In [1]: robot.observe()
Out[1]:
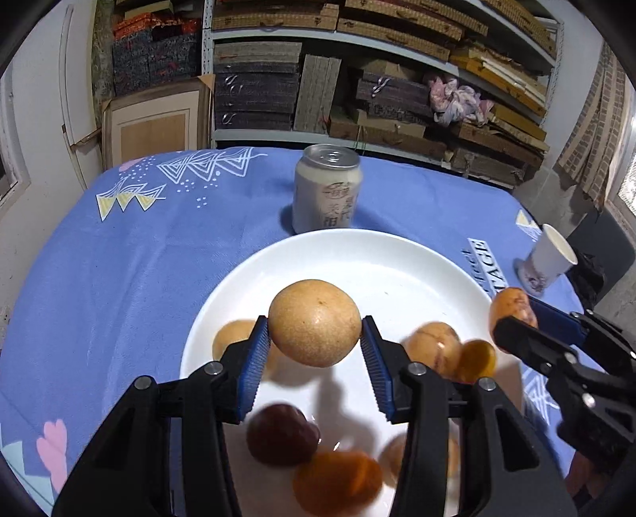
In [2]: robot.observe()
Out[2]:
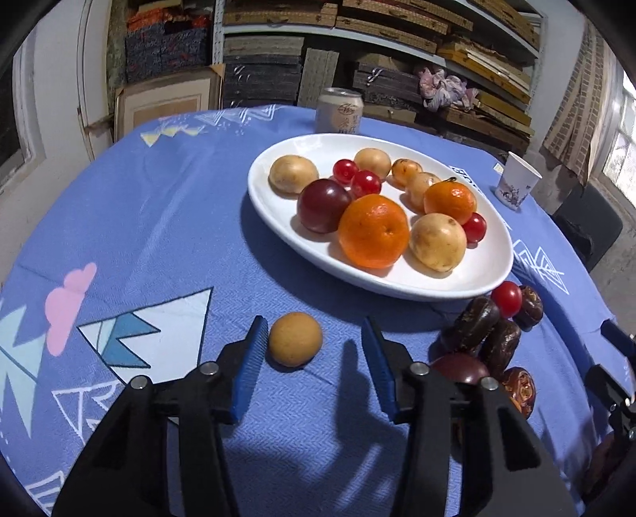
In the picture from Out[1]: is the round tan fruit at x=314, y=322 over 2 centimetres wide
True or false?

True.

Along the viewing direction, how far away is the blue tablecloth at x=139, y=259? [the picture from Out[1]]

20.9 centimetres.

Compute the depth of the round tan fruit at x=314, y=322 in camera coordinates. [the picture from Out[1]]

10.0 centimetres.

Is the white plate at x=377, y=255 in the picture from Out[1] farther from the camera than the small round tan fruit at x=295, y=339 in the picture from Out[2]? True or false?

True.

